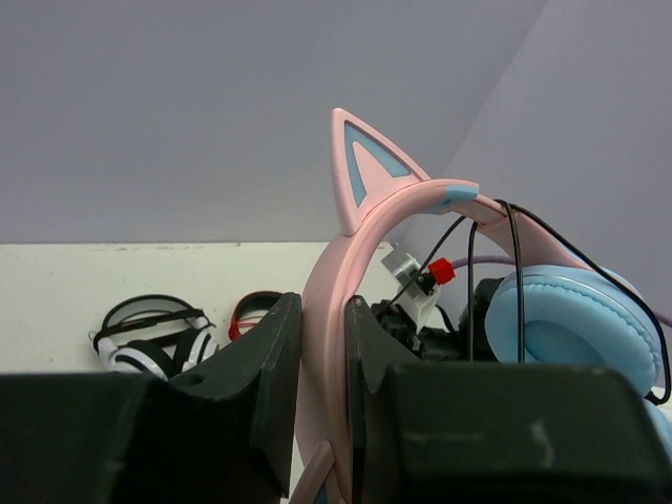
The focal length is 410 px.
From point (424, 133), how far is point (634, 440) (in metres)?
0.94

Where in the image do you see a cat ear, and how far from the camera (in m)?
(362, 168), 0.154 m

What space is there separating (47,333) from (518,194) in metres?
0.87

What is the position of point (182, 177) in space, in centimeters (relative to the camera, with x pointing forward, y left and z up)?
(72.6, 27.8, 14.1)

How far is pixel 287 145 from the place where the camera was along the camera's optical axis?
77.3cm

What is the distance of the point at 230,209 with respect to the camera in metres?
0.82

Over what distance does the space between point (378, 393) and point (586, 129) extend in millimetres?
855

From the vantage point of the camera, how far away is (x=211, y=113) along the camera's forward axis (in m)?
0.67

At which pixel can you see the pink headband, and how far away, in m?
[326,347], 0.123 m

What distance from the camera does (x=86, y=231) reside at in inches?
28.30

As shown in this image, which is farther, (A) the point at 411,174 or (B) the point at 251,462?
(A) the point at 411,174

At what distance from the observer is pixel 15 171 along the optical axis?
59.9 centimetres

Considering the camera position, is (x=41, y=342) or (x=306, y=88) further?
(x=306, y=88)

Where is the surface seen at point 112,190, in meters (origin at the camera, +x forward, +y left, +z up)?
(0.685, 0.380, 0.113)

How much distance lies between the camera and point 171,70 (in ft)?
1.94

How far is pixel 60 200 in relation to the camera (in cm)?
65.8

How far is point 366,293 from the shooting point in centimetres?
94.3

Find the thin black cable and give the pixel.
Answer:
(519, 281)

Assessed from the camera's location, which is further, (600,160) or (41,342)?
(600,160)

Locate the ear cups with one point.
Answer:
(572, 326)

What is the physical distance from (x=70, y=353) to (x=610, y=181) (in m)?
0.90
